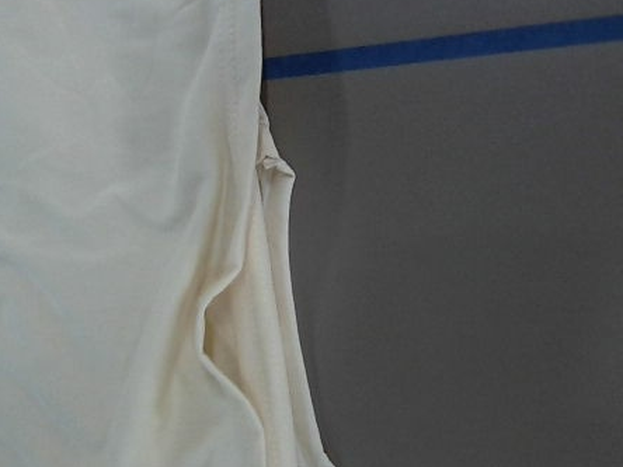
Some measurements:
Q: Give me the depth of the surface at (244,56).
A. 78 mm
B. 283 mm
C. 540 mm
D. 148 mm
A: B.
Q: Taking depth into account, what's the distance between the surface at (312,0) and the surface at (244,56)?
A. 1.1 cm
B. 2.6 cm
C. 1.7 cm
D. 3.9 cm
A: D.
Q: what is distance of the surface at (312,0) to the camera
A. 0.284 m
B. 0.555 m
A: A.
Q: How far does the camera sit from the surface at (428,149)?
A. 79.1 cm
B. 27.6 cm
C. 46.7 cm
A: B.
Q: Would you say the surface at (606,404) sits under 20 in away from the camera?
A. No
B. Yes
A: B.
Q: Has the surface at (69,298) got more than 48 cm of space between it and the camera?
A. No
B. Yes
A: A.
